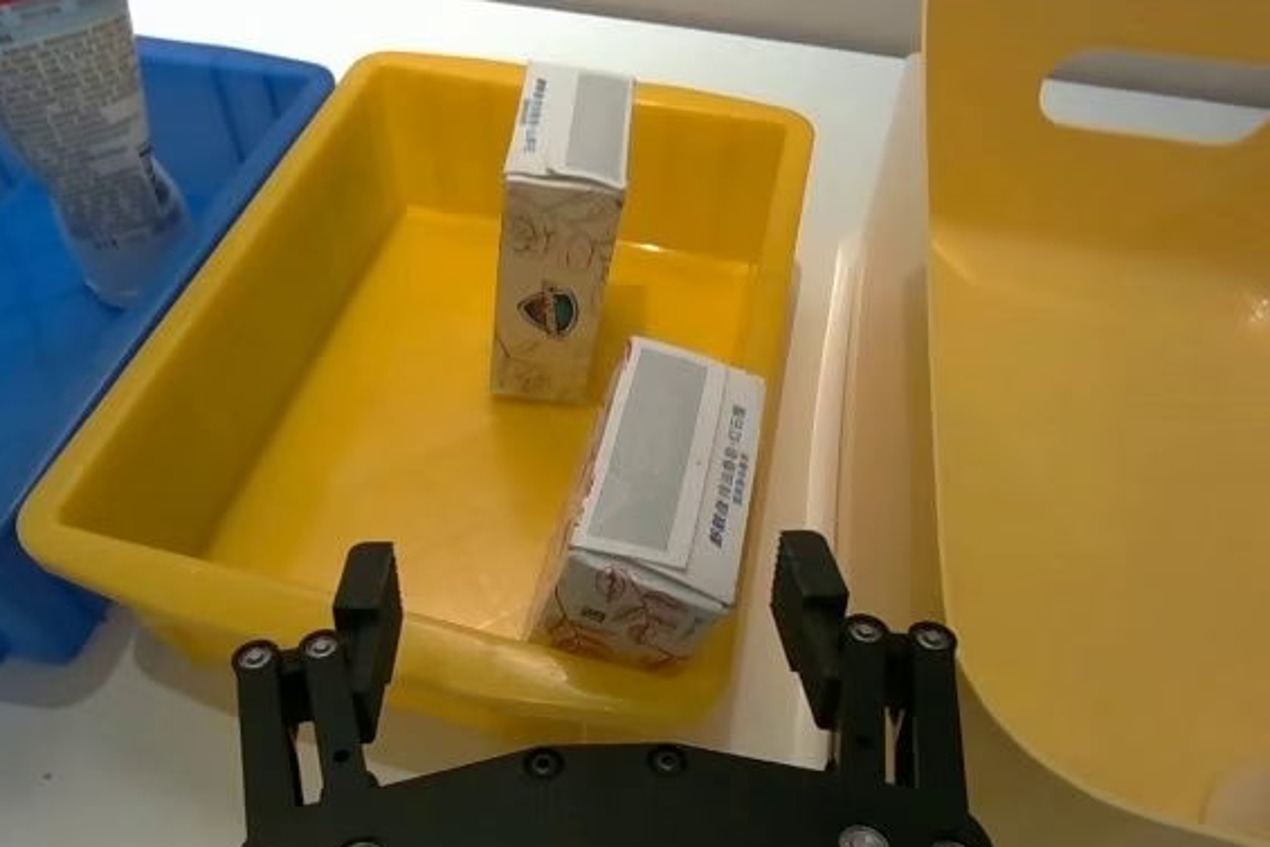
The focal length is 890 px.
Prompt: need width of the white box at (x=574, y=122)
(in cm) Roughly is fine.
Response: 3 centimetres or so.

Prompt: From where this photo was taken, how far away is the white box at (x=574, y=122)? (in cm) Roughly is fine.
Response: I'd say 25 centimetres.

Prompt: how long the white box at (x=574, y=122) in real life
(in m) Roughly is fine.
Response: Roughly 0.10 metres at its longest.

